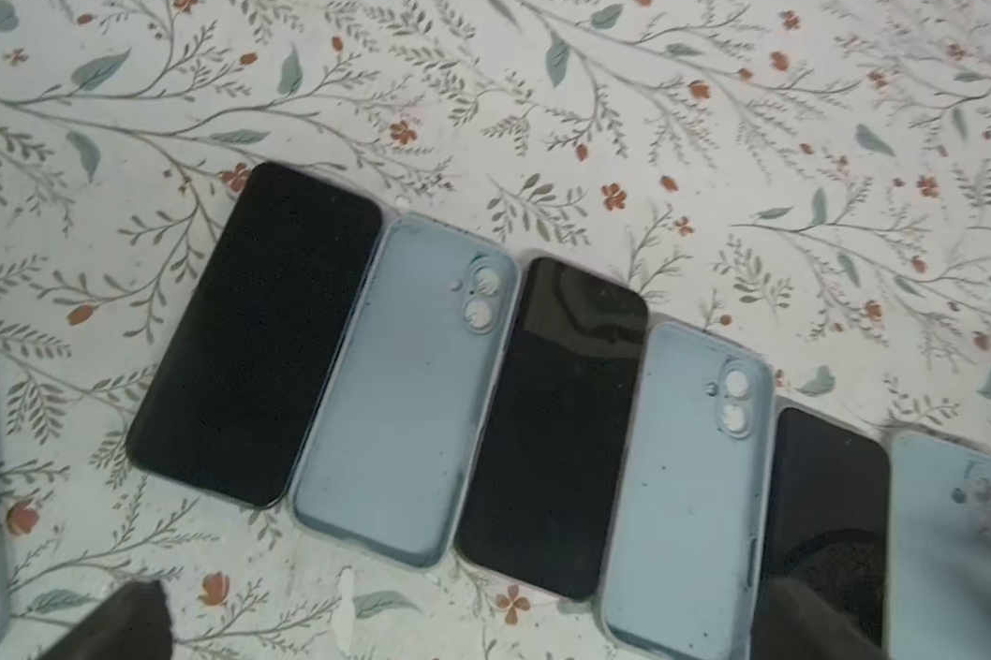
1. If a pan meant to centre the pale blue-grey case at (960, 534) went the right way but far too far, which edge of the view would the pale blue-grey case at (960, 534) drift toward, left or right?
Left
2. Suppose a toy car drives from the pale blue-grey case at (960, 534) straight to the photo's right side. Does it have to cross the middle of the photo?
No
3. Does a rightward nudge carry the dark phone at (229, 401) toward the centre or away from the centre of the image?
Toward the centre
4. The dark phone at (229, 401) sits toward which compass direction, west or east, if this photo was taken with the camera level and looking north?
West
